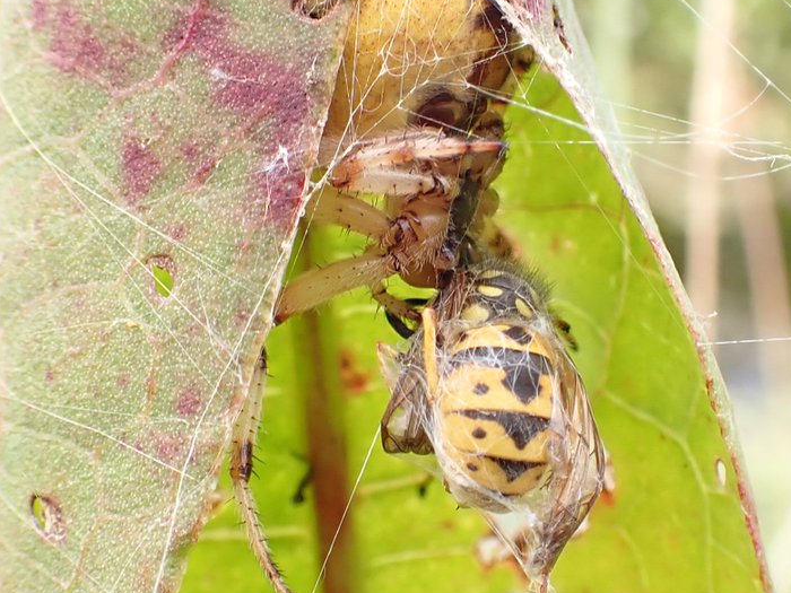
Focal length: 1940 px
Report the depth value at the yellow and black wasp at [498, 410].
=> The yellow and black wasp at [498, 410] sits about 6.6 cm away.
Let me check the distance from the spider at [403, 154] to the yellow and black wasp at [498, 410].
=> Best guess: 1.0 cm.
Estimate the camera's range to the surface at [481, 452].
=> Looks like 6.5 cm.
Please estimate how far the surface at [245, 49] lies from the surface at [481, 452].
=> Approximately 1.7 cm.
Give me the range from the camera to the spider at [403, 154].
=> Roughly 6.9 cm.
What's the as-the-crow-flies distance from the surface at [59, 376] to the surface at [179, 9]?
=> 1.2 cm
